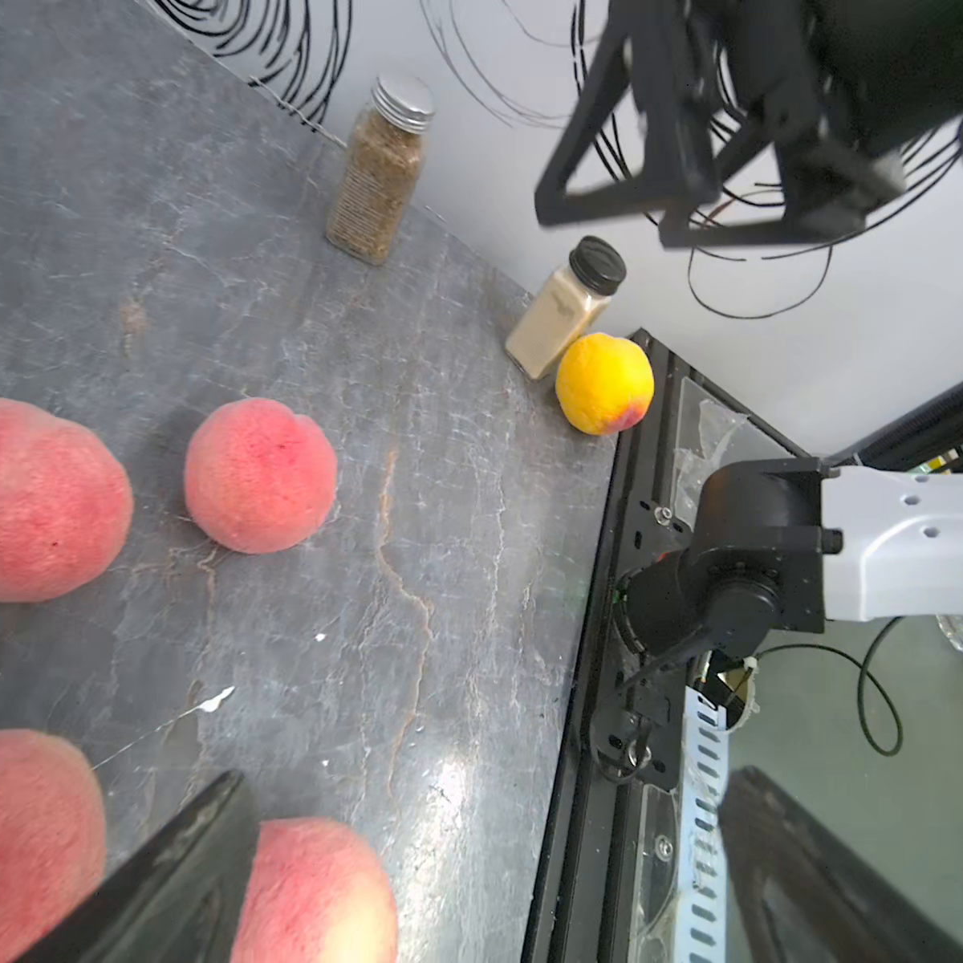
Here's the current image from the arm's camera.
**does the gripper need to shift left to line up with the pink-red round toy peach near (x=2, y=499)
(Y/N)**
Y

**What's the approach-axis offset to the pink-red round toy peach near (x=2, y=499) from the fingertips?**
11.0 cm

